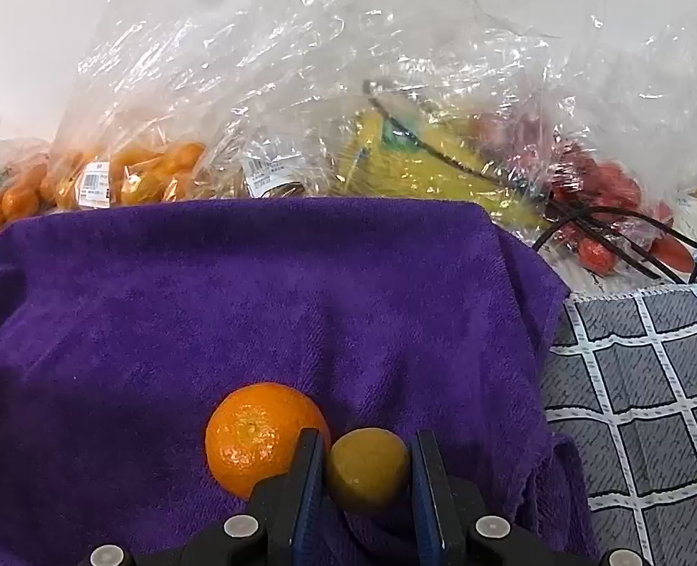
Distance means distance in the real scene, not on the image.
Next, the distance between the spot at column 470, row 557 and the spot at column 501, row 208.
Around 211 millimeters.
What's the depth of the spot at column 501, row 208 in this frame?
About 244 millimeters.
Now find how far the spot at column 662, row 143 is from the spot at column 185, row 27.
My estimate is 371 millimeters.
